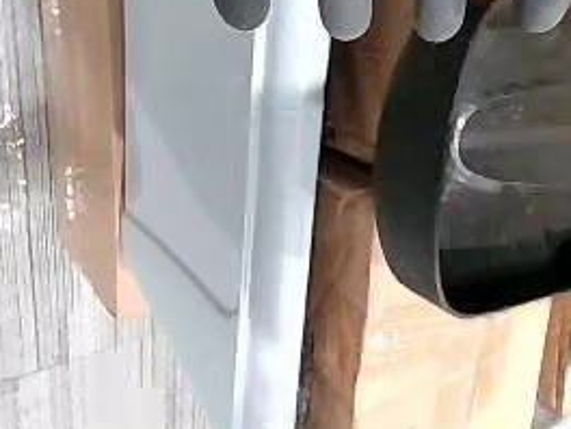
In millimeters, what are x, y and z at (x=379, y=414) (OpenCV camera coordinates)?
(51, 104, 354)

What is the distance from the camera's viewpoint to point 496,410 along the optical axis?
408 mm

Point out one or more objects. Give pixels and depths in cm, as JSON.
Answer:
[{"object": "cardboard box", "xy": [401, 393], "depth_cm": 35.5}]

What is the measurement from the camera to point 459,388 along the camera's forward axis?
0.38 metres

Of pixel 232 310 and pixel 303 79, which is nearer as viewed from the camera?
pixel 303 79

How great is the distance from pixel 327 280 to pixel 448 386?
10.5 cm

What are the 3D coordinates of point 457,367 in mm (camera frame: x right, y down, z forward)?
(99, 87, 373)

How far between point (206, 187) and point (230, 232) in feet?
0.12

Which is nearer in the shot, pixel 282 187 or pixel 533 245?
pixel 282 187

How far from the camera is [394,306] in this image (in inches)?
13.01

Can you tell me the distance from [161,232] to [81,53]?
0.20 m

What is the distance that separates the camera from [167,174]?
1.515 feet

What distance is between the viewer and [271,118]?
27.5cm

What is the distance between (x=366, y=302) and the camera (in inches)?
12.57

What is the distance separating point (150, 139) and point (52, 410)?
547mm

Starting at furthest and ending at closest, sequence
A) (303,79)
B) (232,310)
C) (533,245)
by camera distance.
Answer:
(232,310)
(533,245)
(303,79)

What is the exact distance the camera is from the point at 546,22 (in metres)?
0.14

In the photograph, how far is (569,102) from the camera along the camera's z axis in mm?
311
